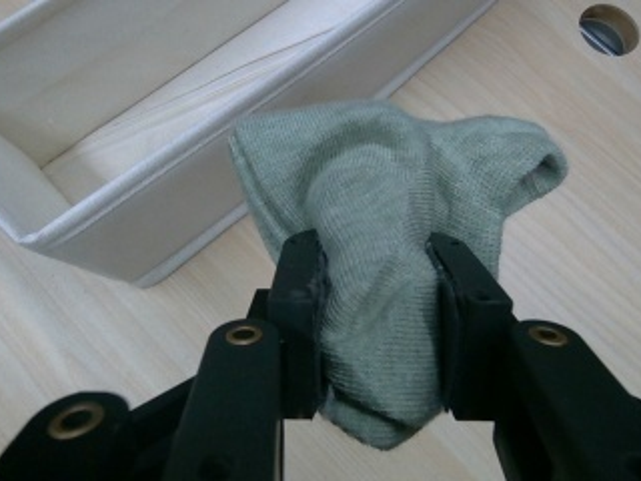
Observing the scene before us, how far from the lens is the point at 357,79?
25.7 centimetres

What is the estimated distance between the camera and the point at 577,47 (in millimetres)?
336

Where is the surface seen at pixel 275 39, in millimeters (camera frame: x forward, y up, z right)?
(314, 145, -32)

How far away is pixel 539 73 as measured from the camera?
32.8 centimetres

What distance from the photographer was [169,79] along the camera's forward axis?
30.1 centimetres

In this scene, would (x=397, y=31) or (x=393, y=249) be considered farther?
(x=397, y=31)

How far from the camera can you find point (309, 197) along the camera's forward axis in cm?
10.6

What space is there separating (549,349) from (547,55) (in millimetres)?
344

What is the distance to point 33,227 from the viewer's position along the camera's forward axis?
19.1 cm

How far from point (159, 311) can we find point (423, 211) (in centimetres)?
21.8

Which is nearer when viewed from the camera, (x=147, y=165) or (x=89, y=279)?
(x=147, y=165)

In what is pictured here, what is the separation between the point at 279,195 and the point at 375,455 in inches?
8.07

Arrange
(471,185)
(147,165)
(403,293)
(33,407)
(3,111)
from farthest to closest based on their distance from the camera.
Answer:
1. (33,407)
2. (3,111)
3. (147,165)
4. (471,185)
5. (403,293)

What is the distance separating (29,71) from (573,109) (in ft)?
1.160

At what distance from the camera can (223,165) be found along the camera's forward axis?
22.3 centimetres

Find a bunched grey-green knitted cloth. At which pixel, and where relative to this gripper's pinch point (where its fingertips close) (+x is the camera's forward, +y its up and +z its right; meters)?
(391, 201), offset (-0.018, 0.015, 0.003)

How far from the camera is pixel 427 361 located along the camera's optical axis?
0.267 feet

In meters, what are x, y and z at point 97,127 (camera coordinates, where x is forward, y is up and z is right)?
(0.288, 0.074, -0.146)
